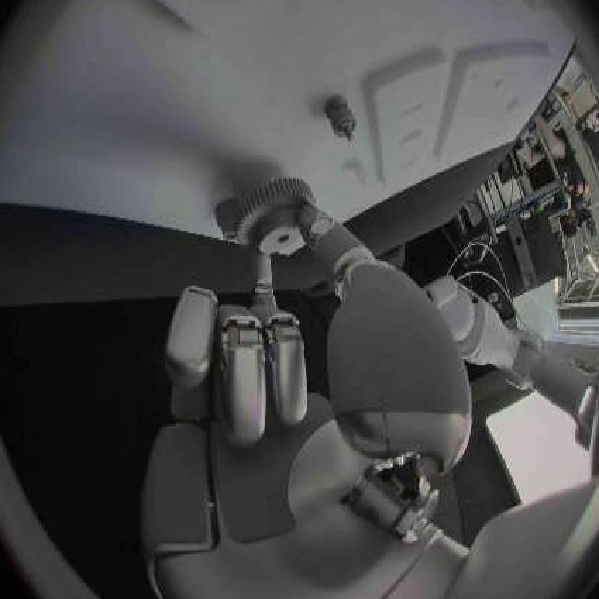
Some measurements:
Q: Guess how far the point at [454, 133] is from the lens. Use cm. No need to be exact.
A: 11 centimeters
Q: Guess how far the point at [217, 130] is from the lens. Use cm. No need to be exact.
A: 8 centimeters
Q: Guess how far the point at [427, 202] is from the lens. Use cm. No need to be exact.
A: 29 centimeters
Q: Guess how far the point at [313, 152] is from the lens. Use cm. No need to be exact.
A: 12 centimeters
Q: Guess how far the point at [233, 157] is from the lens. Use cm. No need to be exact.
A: 10 centimeters
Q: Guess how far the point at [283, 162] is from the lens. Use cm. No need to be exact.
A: 12 centimeters
